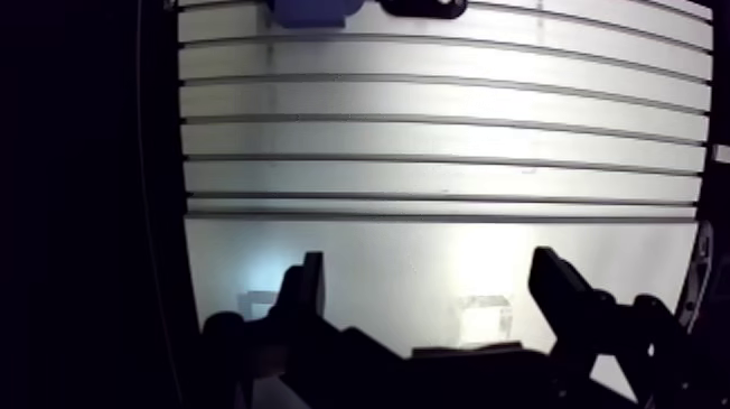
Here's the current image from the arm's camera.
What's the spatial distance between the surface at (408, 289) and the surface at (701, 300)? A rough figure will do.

Measured in 3D, the distance from the surface at (408, 289) to the surface at (701, 300) is 55 cm.

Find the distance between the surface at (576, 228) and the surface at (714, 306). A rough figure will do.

The actual distance between the surface at (576, 228) and the surface at (714, 306) is close to 43 cm.

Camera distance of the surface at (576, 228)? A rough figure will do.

The depth at the surface at (576, 228) is 56 cm.

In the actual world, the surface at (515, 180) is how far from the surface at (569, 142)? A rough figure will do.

The vector from the surface at (515, 180) to the surface at (569, 142) has a length of 9 cm.

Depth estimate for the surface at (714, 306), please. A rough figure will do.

The depth of the surface at (714, 306) is 62 cm.

